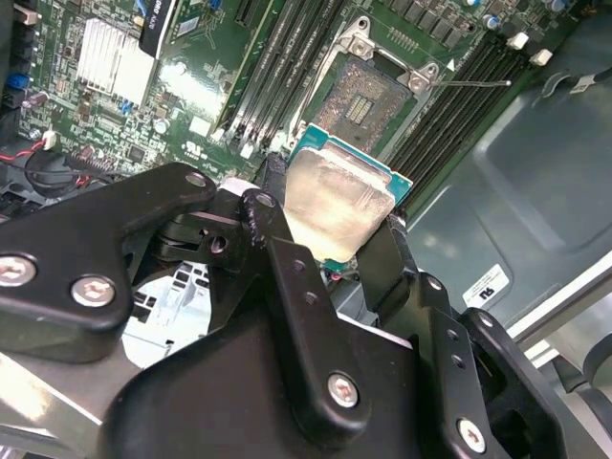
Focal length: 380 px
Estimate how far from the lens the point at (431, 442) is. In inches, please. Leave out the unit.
2.6
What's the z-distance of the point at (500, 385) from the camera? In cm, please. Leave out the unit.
9.9
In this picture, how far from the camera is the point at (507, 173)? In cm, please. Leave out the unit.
24.6
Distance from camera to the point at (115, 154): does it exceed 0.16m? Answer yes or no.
yes
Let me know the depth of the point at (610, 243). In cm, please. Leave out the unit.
16.0
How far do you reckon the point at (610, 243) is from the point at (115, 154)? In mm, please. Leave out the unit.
315
